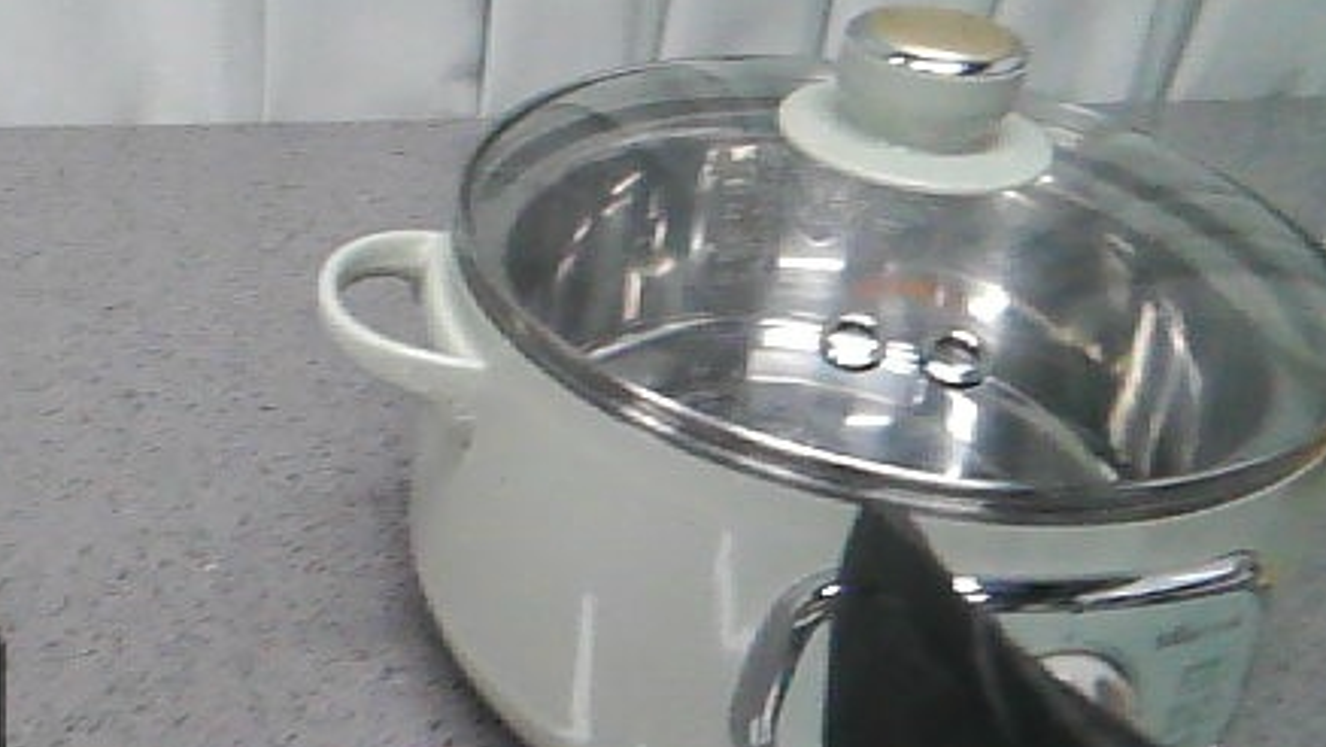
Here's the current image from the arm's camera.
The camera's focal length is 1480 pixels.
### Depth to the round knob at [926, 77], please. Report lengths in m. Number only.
0.363

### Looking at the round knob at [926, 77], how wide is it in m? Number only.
0.043

